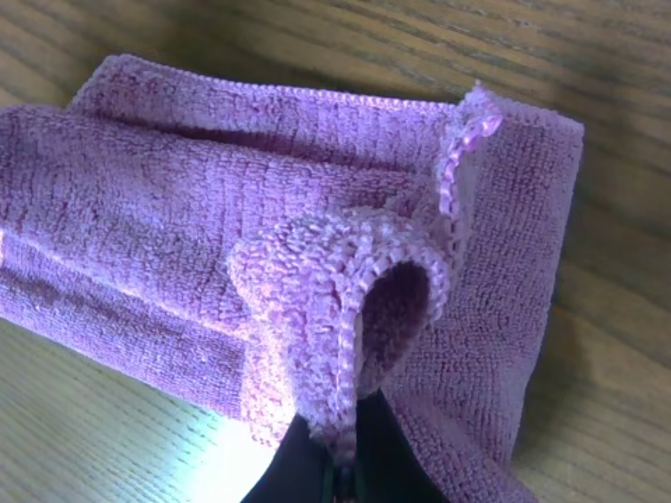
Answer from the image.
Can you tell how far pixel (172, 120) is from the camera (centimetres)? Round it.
16 cm.
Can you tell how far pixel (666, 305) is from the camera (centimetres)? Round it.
14 cm.
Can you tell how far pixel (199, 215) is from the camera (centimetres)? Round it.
16 cm.
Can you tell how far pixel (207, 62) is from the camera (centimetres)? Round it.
18 cm.
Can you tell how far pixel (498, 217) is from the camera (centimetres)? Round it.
14 cm.
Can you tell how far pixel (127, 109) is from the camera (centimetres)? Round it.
17 cm.
